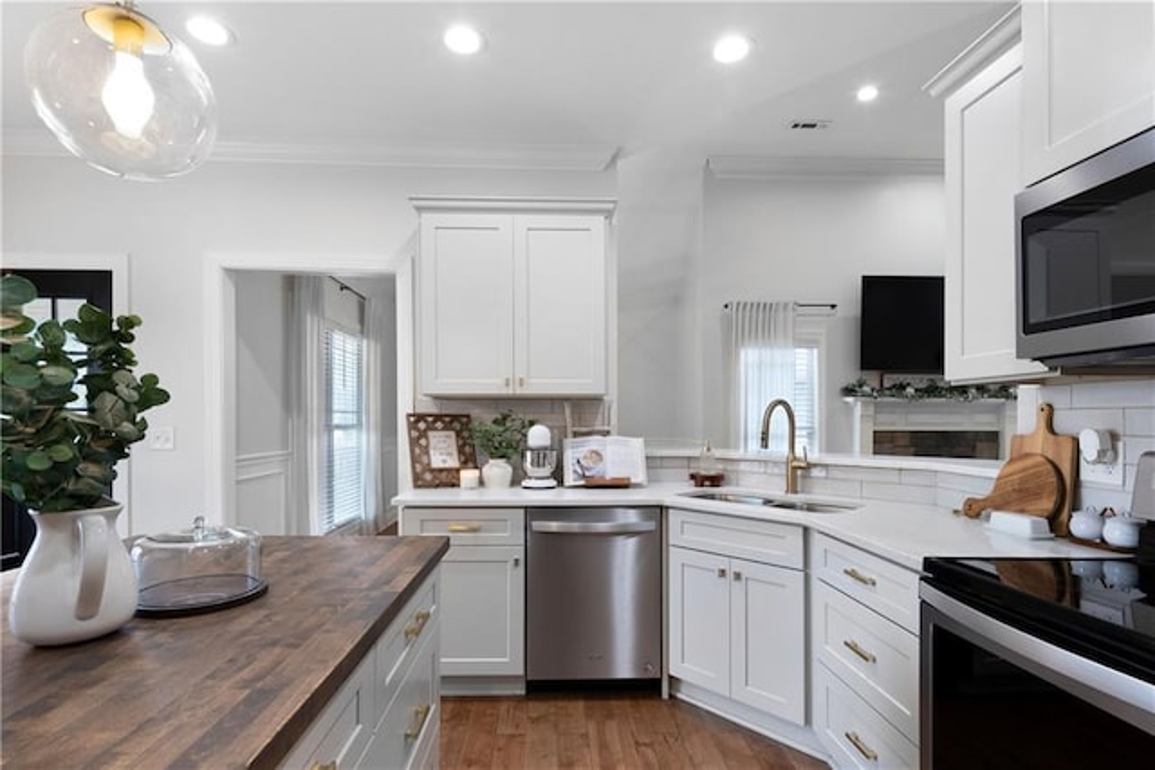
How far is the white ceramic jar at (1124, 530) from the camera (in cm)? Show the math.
Edges: (1101, 532), (1140, 532)
Real span ≈ 9.8 cm
Apparent span = 1140 − 1101 = 39 px
Focal length ≈ 610 px
Depth = focal length × real span ÷ apparent span = 610 × 9.8 ÷ 39 = 153.3 cm
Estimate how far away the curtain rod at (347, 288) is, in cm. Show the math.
Edges: (329, 277), (365, 299)
Real span ≈ 36.2 cm
Apparent span = √((365 − 329)² + (299 − 277)²) = 42 px
Depth = focal length × real span ÷ apparent span = 610 × 36.2 ÷ 42 = 525.8 cm
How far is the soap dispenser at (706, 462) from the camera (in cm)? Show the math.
Edges: (705, 441), (705, 487)
Real span ≈ 23.9 cm
Apparent span = 487 − 441 = 46 px
Depth = focal length × real span ÷ apparent span = 610 × 23.9 ÷ 46 = 316.9 cm
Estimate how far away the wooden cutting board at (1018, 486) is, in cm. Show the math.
Edges: (965, 500), (1062, 502)
Real span ≈ 30.4 cm
Apparent span = √((1062 − 965)² + (502 − 500)²) = 97 px
Depth = focal length × real span ÷ apparent span = 610 × 30.4 ÷ 97 = 191.2 cm
